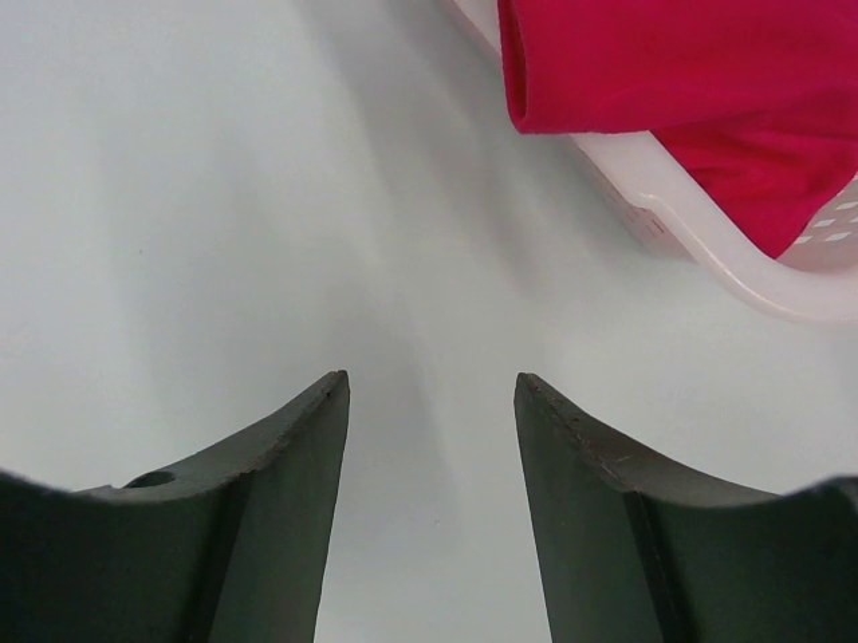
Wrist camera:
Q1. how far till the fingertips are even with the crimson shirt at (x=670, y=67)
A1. 0.056 m ahead.

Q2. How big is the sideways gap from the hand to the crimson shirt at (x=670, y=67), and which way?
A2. Probably 0.063 m right.

